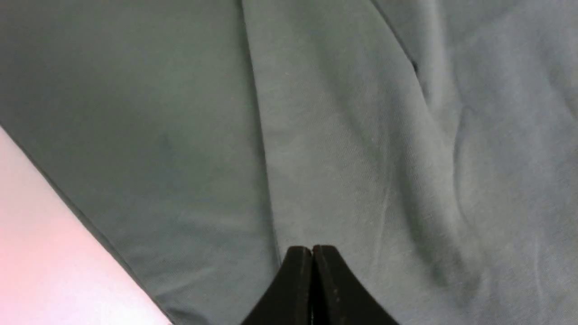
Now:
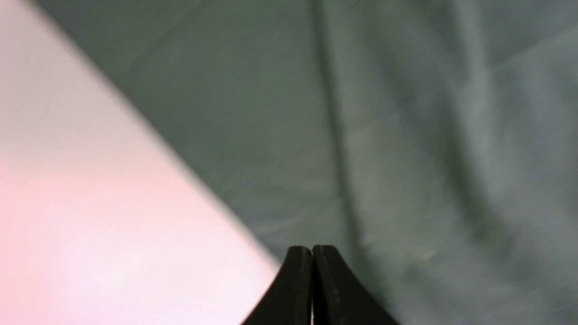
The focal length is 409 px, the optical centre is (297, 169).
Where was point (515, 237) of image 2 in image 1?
[474, 282]
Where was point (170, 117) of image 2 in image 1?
[45, 168]
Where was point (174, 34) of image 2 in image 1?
[42, 65]
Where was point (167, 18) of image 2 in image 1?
[33, 45]
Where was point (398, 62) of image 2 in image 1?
[314, 76]
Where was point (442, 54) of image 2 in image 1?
[367, 62]
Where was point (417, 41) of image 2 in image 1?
[335, 48]
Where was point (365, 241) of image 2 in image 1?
hidden
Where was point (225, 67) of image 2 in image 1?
[106, 100]
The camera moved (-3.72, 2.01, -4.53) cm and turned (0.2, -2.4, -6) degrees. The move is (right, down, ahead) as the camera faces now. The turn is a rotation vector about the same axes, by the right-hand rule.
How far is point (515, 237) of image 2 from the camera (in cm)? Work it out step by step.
In image 1: (474, 282)
Lens distortion: small
Corrected for the turn = (474, 282) rotated by (-0.2, 2.4, 6) degrees = (482, 305)
Shift in y = 305 - 237 = 68 px
Pixels from centre = 305 - 169 = 136 px
Depth = (focal length * move down - pixels from centre * move ahead) / shift = (409 * 2.01 - 136 * (-4.53)) / 68 = (822.09 - (-616.08)) / 68 = 1438.17 / 68 = 21.1 cm
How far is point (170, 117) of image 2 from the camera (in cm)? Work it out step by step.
In image 1: (45, 168)
Lens distortion: small
Corrected for the turn = (45, 168) rotated by (-0.2, 2.4, 6) degrees = (69, 145)
Shift in x = 69 - 170 = -101 px
Pixels from centre = 69 - 297 = -228 px
Depth = (focal length * move right - pixels from centre * move ahead) / shift = (409 * (-3.72) - (-228) * (-4.53)) / (-101) = (-1521.48 - 1032.84) / (-101) = -2554.32 / (-101) = 25.3 cm
